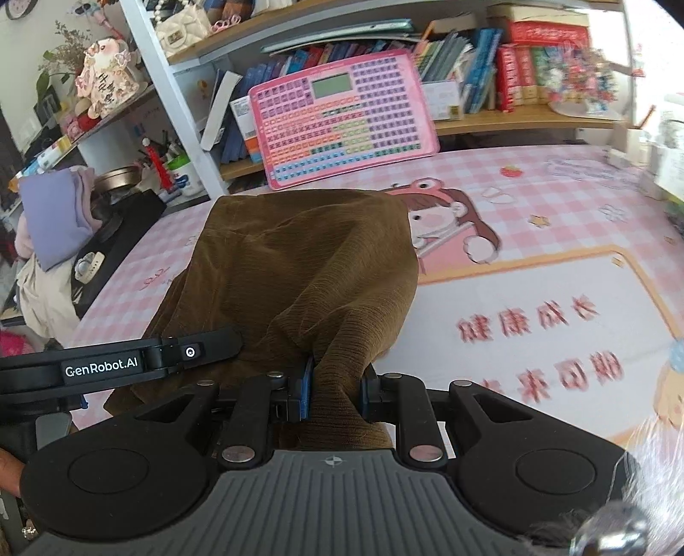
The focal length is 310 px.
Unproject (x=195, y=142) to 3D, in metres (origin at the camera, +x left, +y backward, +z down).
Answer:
(0.276, -0.565, -0.291)

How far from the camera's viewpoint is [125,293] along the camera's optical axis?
0.477m

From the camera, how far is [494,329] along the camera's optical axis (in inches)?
9.50

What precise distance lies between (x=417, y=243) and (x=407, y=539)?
33.9cm

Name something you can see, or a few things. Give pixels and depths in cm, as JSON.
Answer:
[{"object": "mat", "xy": [535, 265], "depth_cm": 27.4}]

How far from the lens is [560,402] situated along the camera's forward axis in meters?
0.176

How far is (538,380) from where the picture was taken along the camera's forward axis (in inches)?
7.70

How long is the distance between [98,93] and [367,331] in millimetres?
758

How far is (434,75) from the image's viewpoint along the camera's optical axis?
19.42 inches

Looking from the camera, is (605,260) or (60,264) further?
(60,264)

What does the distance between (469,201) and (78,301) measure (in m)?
0.730

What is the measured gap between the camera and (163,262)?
51.1 centimetres

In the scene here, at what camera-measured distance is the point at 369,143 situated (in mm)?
521

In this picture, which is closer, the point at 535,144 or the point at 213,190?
the point at 535,144

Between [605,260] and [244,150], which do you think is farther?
[244,150]

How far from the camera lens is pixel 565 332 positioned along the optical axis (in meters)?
0.213

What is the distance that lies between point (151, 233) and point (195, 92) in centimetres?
34.8

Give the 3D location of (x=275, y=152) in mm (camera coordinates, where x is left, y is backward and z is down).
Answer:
(101, -549, -243)
